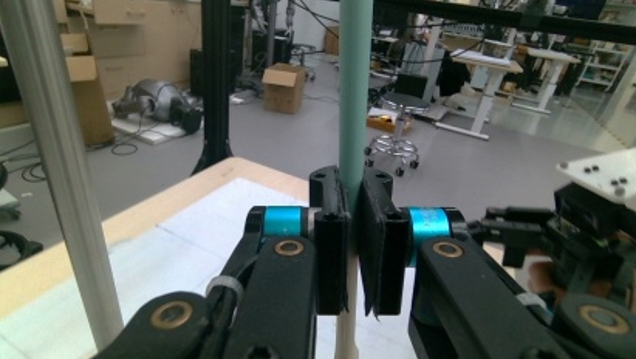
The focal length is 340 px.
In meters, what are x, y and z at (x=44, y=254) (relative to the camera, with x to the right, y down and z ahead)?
(-0.344, 0.094, 0.414)

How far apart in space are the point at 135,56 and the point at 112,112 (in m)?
0.53

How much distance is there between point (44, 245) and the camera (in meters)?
1.27

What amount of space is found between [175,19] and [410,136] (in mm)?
2211

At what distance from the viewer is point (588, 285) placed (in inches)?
10.09

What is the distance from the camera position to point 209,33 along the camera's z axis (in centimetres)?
123.1

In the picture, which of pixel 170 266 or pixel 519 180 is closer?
pixel 170 266

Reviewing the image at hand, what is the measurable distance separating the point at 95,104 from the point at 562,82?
5624 millimetres

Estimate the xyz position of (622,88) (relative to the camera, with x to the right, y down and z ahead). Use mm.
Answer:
(3769, -1120, 4168)

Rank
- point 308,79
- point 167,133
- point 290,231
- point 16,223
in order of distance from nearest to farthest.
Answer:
point 290,231 < point 16,223 < point 167,133 < point 308,79

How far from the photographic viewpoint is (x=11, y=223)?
135.3 centimetres

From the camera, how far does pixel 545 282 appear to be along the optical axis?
28.2 centimetres

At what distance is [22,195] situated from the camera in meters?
1.51

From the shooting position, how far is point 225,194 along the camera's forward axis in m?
0.59

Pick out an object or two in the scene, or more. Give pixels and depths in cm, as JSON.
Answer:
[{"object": "handle", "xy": [355, 87], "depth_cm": 8.6}]

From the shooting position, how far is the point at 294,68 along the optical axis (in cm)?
300.0

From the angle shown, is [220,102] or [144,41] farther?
[144,41]

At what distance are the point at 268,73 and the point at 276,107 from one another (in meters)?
0.30
